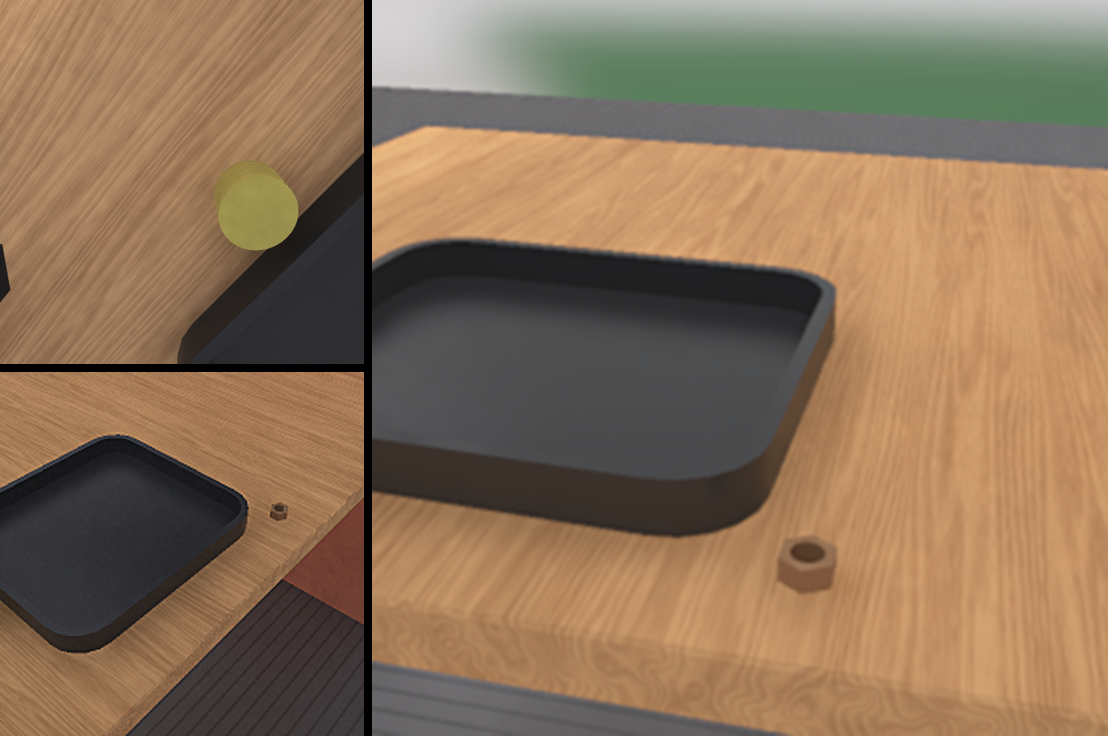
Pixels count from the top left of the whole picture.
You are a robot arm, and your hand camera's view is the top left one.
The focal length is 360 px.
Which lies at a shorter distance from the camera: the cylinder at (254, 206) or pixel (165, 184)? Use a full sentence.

Comparing the cylinder at (254, 206) and pixel (165, 184), the smaller distance from the camera belongs to the cylinder at (254, 206).

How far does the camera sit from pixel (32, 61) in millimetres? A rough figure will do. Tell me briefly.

The camera is separated from pixel (32, 61) by 162 mm.

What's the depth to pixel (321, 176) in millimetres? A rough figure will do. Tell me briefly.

The camera is separated from pixel (321, 176) by 177 mm.

